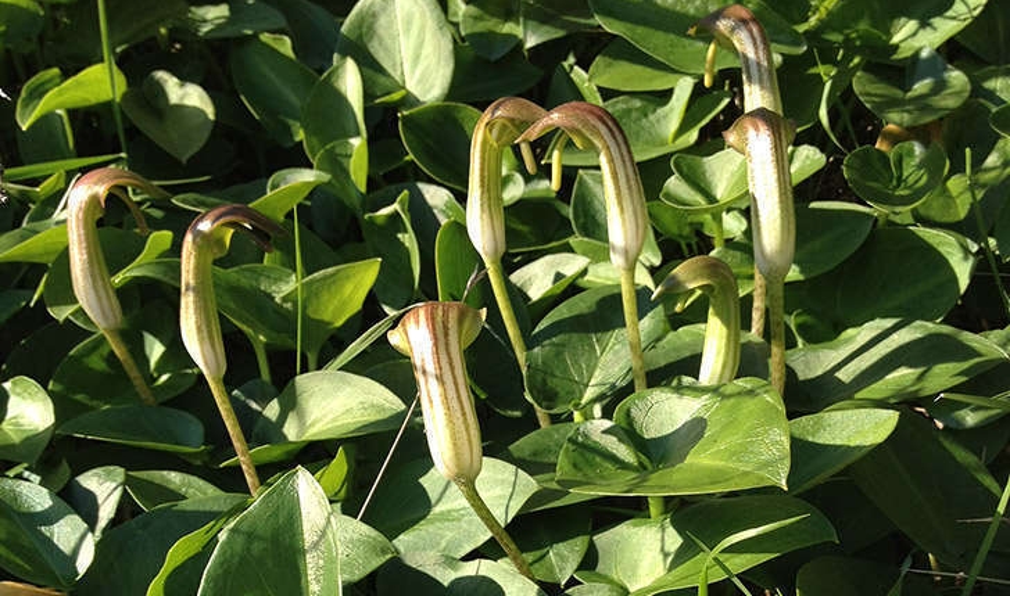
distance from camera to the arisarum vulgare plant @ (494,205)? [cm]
50 cm
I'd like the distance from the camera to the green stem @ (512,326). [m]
0.52 m
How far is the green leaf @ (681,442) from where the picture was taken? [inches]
19 in
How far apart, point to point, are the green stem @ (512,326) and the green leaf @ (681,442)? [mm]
74 mm
